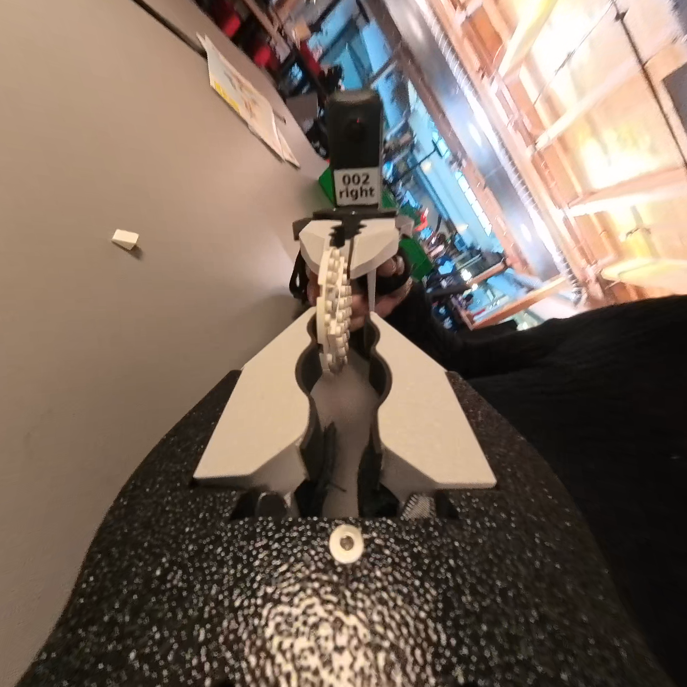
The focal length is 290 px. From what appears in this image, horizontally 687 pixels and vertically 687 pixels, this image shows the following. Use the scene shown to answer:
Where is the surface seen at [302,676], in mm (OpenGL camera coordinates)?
(-5, -43, -37)

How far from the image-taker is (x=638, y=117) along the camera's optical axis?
3258 millimetres

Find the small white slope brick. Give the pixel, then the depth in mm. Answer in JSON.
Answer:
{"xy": [125, 238], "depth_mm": 139}

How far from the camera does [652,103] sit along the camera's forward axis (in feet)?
9.979

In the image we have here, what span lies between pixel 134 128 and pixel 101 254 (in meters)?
0.127

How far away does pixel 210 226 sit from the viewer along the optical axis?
209 millimetres

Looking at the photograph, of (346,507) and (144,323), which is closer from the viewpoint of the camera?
(144,323)

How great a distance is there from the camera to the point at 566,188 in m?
4.872

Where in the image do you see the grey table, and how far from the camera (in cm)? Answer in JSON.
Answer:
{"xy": [111, 353], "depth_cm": 11.3}

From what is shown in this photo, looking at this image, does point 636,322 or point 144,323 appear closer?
point 144,323

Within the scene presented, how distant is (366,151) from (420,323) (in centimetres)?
19.0

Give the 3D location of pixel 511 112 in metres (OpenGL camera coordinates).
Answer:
(2.744, 3.767, -4.708)

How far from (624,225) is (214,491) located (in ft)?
20.613

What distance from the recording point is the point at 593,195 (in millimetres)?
4417

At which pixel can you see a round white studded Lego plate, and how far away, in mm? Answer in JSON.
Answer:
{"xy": [332, 305], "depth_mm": 124}

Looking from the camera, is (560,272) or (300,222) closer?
(300,222)

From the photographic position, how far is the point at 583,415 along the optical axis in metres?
0.226

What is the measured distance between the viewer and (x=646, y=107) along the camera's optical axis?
311.6cm

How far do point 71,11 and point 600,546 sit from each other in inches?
18.76

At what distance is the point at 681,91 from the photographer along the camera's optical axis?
1798mm
